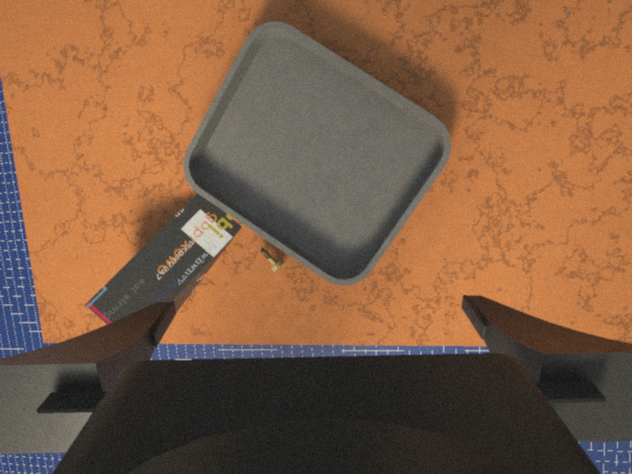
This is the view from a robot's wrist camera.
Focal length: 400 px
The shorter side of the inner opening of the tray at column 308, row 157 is 13.6 cm.
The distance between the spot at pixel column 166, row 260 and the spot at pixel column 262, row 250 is 7.9 cm.
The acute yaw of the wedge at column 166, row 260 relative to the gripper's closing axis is 50 degrees.
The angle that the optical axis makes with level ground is 77 degrees.
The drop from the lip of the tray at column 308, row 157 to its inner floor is 1.8 cm.
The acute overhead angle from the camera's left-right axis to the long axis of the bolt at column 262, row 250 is 44 degrees.
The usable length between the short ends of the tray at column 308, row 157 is 16.6 cm.
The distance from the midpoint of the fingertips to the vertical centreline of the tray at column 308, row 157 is 6.9 cm.
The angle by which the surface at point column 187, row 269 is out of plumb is 62 degrees.
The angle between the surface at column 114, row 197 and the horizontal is 0 degrees.
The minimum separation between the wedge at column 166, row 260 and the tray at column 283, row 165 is 0.5 cm.
